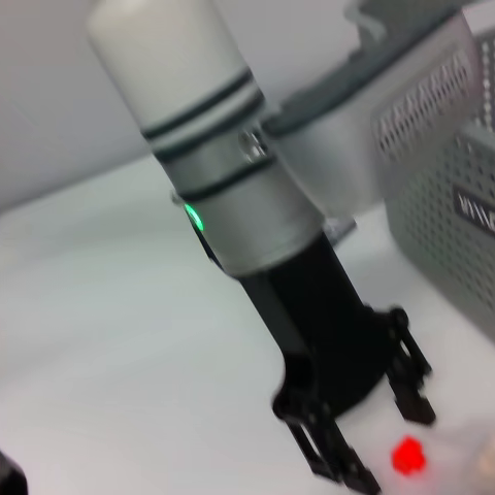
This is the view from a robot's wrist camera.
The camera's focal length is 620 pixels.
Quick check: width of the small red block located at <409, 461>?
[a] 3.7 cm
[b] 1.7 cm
b
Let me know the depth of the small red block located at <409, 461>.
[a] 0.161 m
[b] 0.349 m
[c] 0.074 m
b
